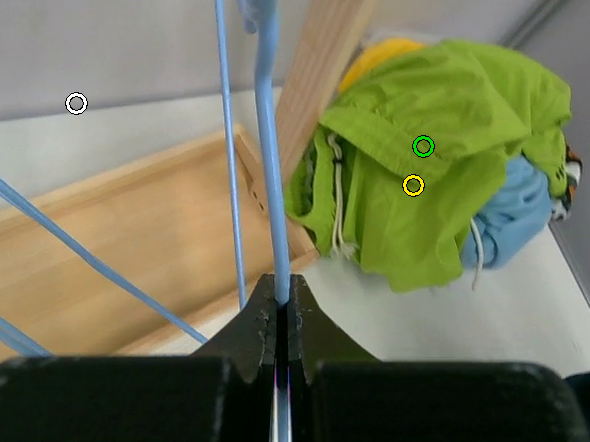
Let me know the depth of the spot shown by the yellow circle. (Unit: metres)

Approximately 0.522 m.

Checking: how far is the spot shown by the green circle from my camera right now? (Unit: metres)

Maybe 0.483 m.

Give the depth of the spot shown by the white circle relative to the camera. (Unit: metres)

Estimated at 0.614 m.

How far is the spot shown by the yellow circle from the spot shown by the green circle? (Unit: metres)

About 0.058 m.

